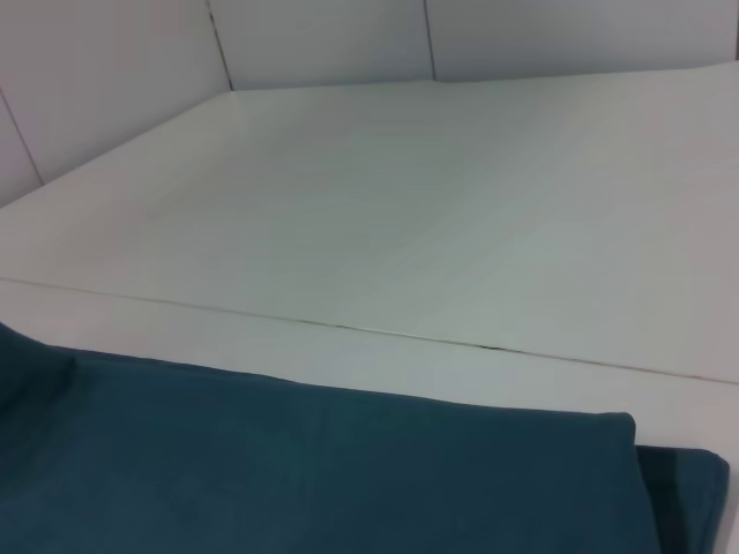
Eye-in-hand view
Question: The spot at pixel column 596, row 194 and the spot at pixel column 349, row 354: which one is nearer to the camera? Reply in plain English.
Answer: It's the spot at pixel column 349, row 354.

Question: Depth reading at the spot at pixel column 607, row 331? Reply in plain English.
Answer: About 440 millimeters from the camera.

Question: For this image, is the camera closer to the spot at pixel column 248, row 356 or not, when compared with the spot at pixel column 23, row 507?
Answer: no

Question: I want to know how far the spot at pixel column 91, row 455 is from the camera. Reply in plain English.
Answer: Its depth is about 430 millimeters.

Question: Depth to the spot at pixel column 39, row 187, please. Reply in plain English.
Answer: 958 millimeters.

